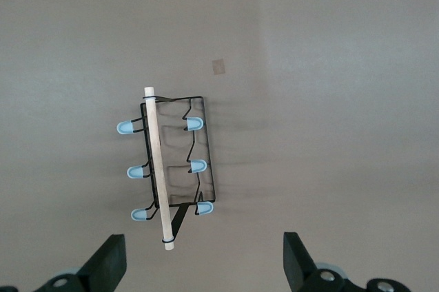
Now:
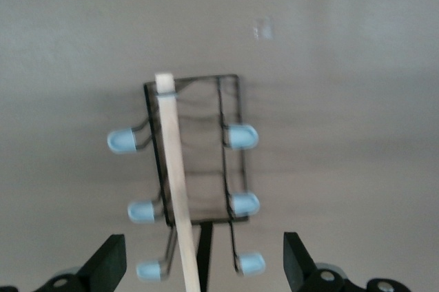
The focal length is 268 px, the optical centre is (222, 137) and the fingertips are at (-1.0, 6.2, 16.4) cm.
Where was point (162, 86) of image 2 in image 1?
[147, 93]
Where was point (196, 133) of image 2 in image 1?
[175, 136]
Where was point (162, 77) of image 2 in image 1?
[147, 88]
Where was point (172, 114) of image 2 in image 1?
[153, 107]
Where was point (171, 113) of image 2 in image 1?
[152, 107]
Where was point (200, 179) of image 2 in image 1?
[179, 171]
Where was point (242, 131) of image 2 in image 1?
[194, 120]
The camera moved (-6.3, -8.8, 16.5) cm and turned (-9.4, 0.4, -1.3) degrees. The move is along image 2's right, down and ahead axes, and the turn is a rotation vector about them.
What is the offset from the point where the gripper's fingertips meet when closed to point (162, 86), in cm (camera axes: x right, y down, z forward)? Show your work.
In image 1: (147, 93)
Lens distortion: small
Corrected for the turn = (147, 93) rotated by (9.4, -0.4, 1.3) degrees = (143, 44)
Parallax in y = 44 - 86 = -42 px
Pixels from centre = 44 - 137 = -93 px
Depth = (focal length · move down - pixels from centre · move ahead) / parallax = (268 · (-8.8) - (-93) · 16.5) / (-42) = (-2358.4 - (-1534.5)) / (-42) = -823.9 / (-42) = 19.6 cm
Right of the camera = (x - centre x) · depth / focal length = (162 - 222) · 19.6 / 268 = -4.4 cm
Down from the camera = (y - centre y) · depth / focal length = (86 - 137) · 19.6 / 268 = -3.7 cm
Offset = (right, down, depth) - fingertips = (-4.4, -3.7, 19.6) - (-1.0, 6.2, 16.4) = (-3.4, -9.9, 3.2) cm
Between the fingers? no
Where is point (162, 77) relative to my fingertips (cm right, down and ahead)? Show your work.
In image 1: (147, 88)
Lens distortion: small
Corrected for the turn = (147, 88) rotated by (9.4, -0.4, 1.3) degrees = (143, 39)
Parallax in y = 39 - 77 = -38 px
Pixels from centre = 39 - 137 = -98 px
Depth = (focal length · move down - pixels from centre · move ahead) / parallax = (268 · (-8.8) - (-98) · 16.5) / (-38) = (-2358.4 - (-1617)) / (-38) = -741.4 / (-38) = 19.5 cm
Right of the camera = (x - centre x) · depth / focal length = (162 - 222) · 19.5 / 268 = -4.4 cm
Down from the camera = (y - centre y) · depth / focal length = (77 - 137) · 19.5 / 268 = -4.4 cm
Offset = (right, down, depth) - fingertips = (-4.4, -4.4, 19.5) - (-1.0, 6.2, 16.4) = (-3.4, -10.6, 3.1) cm
Between the fingers? no
